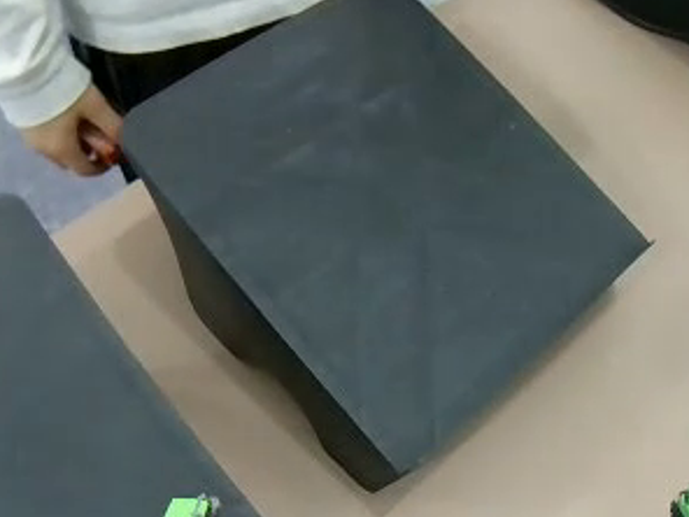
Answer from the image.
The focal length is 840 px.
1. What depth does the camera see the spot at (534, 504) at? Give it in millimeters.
464 mm
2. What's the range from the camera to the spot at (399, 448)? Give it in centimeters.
42.0 cm
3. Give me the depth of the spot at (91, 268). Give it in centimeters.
55.3 cm
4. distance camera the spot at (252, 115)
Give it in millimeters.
476 mm
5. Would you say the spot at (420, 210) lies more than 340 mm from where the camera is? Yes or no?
yes
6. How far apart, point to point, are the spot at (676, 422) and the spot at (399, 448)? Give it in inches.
7.5 in
